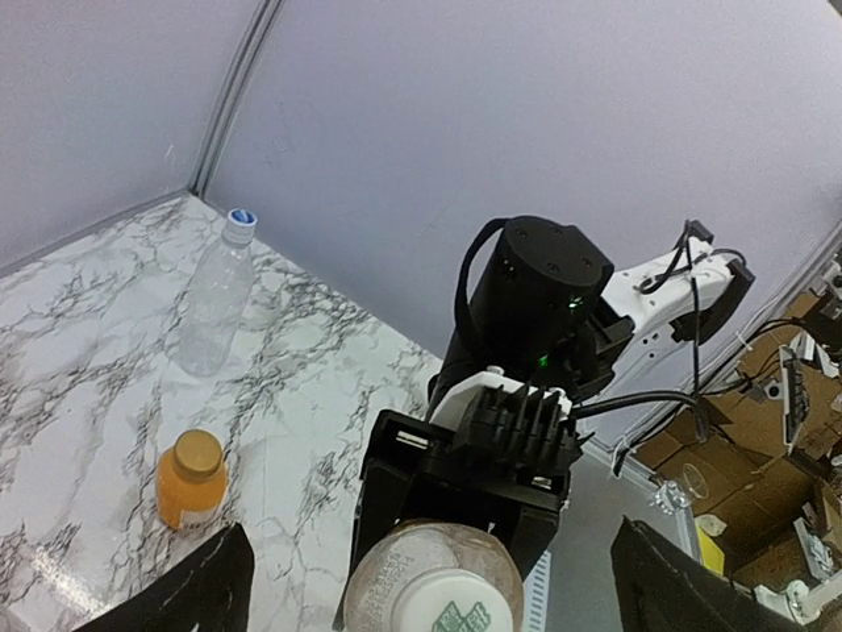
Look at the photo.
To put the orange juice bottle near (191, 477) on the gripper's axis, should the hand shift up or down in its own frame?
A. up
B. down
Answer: B
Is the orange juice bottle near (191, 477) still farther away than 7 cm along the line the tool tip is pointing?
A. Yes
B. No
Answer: A
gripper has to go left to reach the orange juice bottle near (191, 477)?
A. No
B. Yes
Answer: B
